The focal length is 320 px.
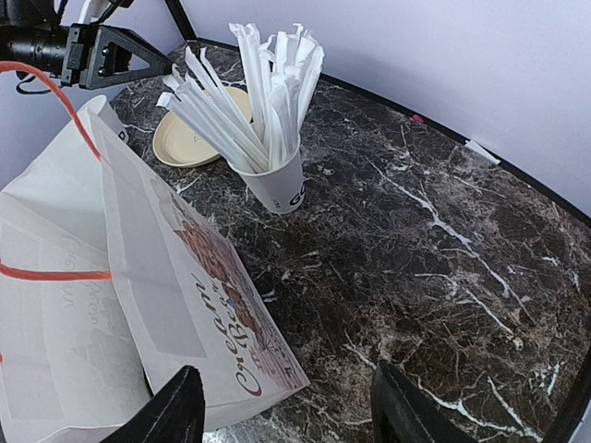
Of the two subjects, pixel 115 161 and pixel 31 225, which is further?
pixel 31 225

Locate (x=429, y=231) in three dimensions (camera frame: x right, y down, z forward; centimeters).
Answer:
(18.3, 1.2, 37.8)

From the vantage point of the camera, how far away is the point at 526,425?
0.236 meters

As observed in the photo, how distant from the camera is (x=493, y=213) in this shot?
0.367 m

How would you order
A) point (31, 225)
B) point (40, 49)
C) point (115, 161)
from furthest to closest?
point (40, 49) > point (31, 225) > point (115, 161)

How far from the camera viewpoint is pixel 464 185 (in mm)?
396

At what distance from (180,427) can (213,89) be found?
324mm

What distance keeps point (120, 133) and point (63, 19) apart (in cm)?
39.3

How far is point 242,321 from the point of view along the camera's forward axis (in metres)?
0.233

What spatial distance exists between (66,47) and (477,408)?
56.9 cm

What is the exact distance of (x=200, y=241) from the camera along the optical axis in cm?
26.8

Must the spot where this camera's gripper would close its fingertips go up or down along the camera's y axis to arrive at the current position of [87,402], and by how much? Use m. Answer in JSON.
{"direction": "down", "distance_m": 0.074}

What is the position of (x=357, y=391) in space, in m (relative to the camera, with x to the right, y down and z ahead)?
(0.078, 0.186, 0.308)

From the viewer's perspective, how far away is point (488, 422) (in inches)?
9.96

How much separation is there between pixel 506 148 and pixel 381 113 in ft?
0.699

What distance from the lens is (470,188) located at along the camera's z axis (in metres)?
0.392

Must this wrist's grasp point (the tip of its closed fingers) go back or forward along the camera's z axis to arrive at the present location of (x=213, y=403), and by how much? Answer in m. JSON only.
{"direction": "forward", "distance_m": 0.024}

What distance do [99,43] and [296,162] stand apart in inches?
9.74

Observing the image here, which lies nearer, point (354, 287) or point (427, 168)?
point (354, 287)

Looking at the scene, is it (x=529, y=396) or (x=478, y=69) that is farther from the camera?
(x=478, y=69)

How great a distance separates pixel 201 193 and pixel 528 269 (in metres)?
0.486

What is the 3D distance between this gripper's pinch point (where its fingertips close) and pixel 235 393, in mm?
65

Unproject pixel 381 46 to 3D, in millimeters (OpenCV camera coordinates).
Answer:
(153, -282, 440)

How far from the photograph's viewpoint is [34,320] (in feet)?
0.556

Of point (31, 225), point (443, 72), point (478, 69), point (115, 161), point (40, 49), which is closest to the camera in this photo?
point (115, 161)

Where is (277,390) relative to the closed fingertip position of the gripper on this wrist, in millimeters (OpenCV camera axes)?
(-7, 69, 112)

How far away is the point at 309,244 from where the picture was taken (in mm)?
406
